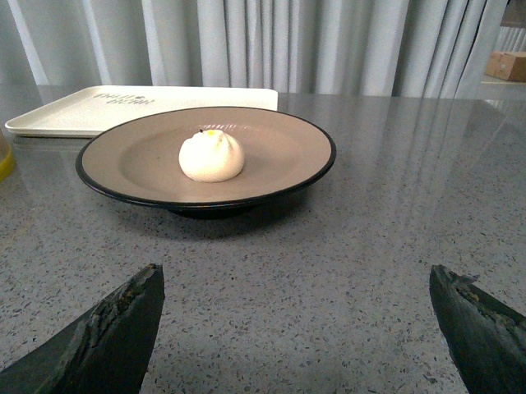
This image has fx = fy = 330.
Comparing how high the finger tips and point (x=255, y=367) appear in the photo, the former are higher.
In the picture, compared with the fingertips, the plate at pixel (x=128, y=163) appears higher.
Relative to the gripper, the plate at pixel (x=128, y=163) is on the left.
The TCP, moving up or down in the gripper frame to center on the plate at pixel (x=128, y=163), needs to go 5.2 cm down.
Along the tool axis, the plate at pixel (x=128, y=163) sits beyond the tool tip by 20.3 cm.
